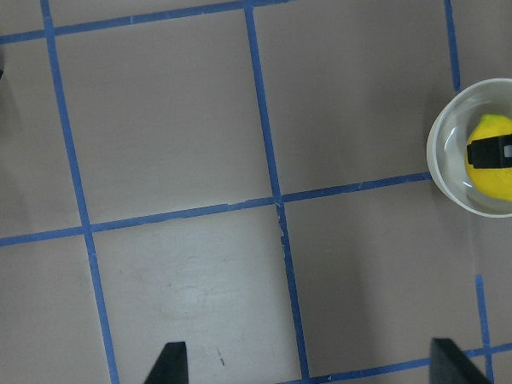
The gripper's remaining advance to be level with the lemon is 27.6 centimetres.
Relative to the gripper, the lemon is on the right.
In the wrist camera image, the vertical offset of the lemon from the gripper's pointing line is 5.1 centimetres up.
